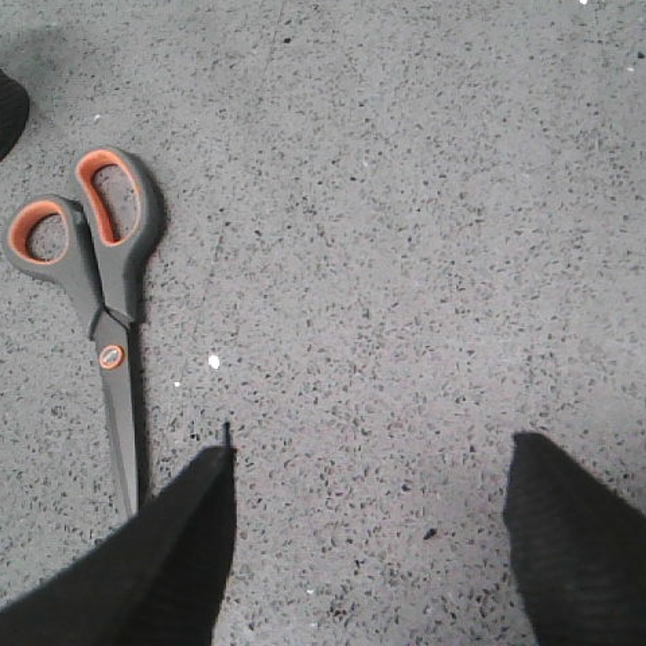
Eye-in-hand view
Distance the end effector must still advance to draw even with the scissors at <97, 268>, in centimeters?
19.7 cm.

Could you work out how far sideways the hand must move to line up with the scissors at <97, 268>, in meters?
0.126 m left.

